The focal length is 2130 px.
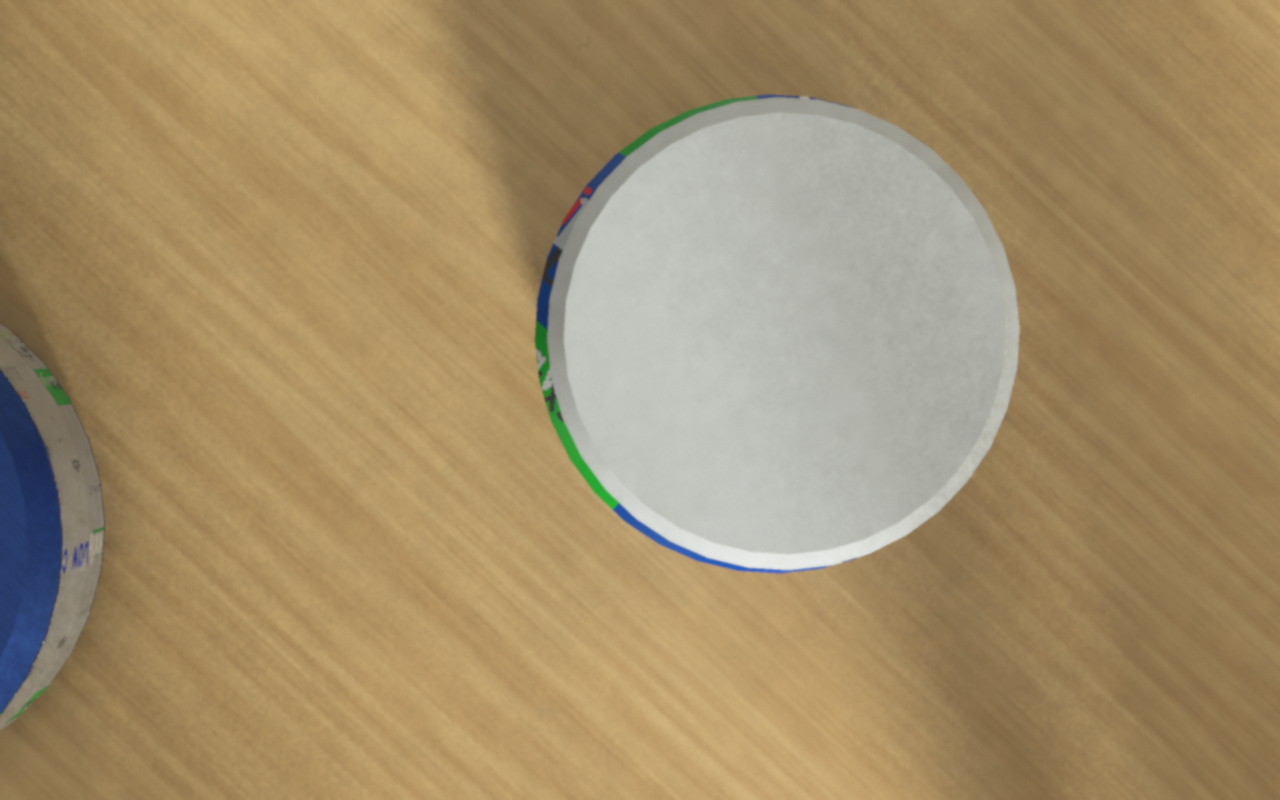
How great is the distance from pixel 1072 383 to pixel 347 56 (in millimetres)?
135

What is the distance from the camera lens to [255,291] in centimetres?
36.1

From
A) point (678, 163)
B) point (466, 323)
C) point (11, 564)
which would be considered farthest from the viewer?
point (466, 323)

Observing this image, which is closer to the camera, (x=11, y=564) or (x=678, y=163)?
(x=678, y=163)

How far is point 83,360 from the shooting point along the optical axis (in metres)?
0.36

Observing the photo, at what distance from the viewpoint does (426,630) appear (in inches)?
14.28

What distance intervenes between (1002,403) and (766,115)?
44 millimetres

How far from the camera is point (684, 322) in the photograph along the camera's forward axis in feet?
0.82

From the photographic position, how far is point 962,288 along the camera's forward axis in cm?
24.9

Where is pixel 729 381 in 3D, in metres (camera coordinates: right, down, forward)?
(0.010, -0.002, 0.250)

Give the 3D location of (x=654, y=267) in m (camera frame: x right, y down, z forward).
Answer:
(0.002, -0.015, 0.249)

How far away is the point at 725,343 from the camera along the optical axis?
249 millimetres

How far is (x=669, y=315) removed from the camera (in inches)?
9.82

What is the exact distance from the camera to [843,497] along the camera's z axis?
0.25 metres

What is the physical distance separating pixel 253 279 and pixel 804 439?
0.467 feet

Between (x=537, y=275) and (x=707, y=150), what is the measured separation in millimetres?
115

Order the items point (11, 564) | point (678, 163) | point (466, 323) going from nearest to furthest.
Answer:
point (678, 163), point (11, 564), point (466, 323)

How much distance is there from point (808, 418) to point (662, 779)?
0.13 meters

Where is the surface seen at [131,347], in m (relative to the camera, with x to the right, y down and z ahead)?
(-0.086, -0.009, 0.362)

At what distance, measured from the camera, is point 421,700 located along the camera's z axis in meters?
0.36

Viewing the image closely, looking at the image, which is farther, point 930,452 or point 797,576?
point 797,576

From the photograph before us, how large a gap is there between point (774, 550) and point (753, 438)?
0.53 inches
